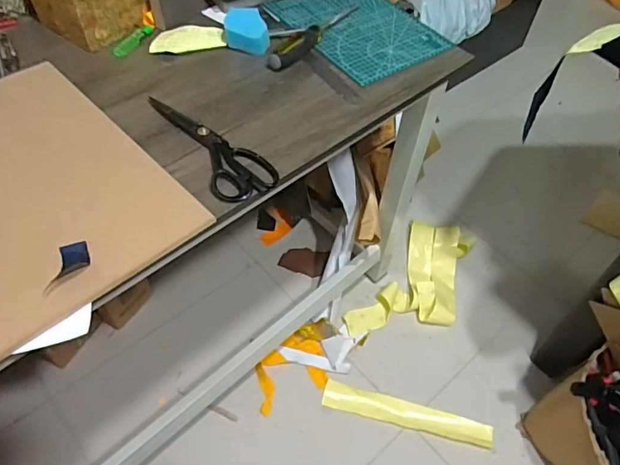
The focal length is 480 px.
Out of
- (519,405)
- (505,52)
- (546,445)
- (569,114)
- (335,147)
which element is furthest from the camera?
(505,52)

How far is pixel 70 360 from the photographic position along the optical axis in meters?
1.195

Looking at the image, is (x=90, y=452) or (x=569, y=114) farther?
(x=569, y=114)

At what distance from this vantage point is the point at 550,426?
40.65 inches

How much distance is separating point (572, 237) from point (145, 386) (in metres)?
1.503

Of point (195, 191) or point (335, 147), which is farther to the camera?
point (335, 147)

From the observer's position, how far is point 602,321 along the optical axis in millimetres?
981

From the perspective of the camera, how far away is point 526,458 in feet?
3.579

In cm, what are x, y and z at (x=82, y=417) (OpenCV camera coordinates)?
(-53.1, 43.1, 114.5)

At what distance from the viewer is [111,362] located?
48.07 inches

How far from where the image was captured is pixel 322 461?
3.582ft

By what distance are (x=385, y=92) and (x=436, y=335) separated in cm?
75.0

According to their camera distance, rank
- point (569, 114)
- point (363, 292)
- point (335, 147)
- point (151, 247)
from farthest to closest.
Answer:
point (569, 114)
point (363, 292)
point (335, 147)
point (151, 247)

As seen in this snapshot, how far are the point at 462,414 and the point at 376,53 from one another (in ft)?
2.853

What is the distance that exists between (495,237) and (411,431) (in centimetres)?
105.6

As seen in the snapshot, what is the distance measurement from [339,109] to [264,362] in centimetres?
70.8

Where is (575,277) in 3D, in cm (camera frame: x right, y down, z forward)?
(97.6, 16.6, 173.1)

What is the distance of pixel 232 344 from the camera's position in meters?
1.255

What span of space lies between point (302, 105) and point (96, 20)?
344mm

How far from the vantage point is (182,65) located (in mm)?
772

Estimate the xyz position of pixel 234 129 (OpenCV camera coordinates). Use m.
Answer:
(-0.105, -0.144, 0.684)

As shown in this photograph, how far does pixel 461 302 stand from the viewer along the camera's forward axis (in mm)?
1324

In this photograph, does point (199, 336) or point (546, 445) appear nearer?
point (546, 445)
